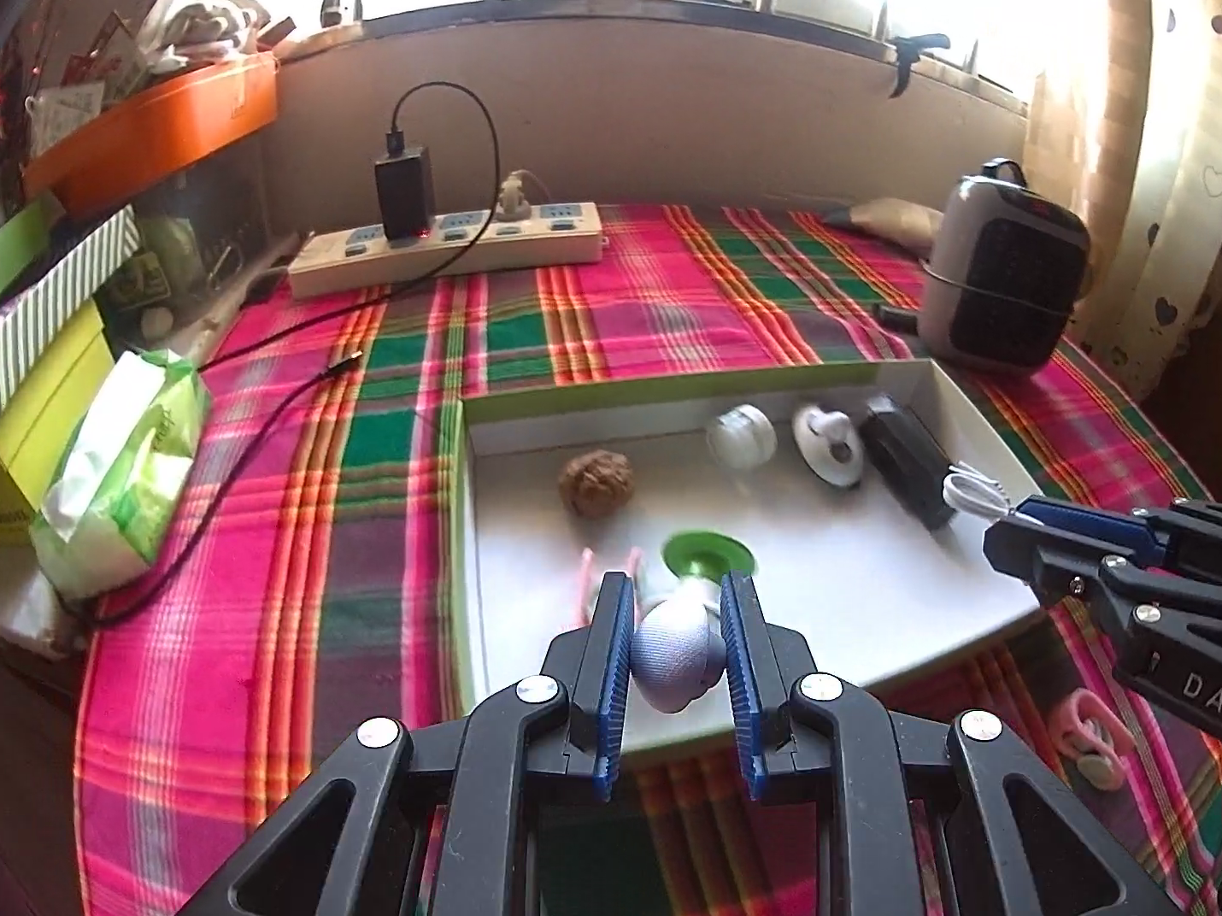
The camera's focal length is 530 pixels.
Q: Moving your eyes downward from the top of the picture, which do you hit first: the walnut or the power strip?
A: The power strip
Q: Of the statements the power strip is nearer or the walnut is nearer, regarding closeness to the lens, which one holds?
A: The walnut is nearer
Q: If the screen darkens row by row starting at the bottom, which of the walnut or the power strip goes dark first?
A: The walnut
Q: Would a student be correct in claiming the camera is closer to the walnut than to the power strip?
A: Yes
